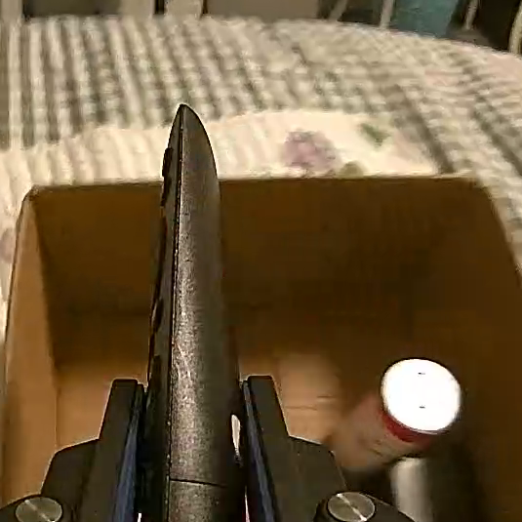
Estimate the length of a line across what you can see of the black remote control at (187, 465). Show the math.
Actual span: about 1.5 cm
Edge pixels: (147, 465), (239, 465)
Apparent span = 239 - 147 = 92 px
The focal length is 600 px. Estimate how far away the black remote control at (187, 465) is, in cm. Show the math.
Distance = focal length * actual span / apparent span = 600 * 1.5 / 92 = 9.8 cm
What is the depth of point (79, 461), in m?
0.096
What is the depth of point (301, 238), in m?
0.298
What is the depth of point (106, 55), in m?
0.496
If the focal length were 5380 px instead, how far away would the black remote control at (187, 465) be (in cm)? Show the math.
Distance = focal length * actual span / apparent span = 5380 * 1.5 / 92 = 87.7 cm
